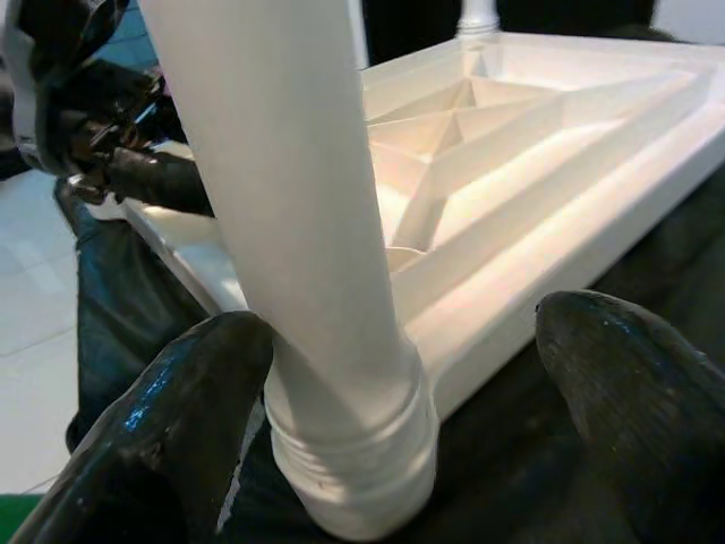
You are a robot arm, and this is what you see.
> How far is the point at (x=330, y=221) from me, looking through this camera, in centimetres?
Depth: 8.3cm.
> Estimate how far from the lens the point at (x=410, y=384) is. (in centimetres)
The point at (x=410, y=384) sits about 11.3cm away.
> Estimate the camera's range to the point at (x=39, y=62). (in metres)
Approximately 0.169m.
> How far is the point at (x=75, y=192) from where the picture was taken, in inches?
It's about 7.9in away.
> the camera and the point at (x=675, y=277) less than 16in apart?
Yep.
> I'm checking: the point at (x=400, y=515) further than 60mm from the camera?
Yep.
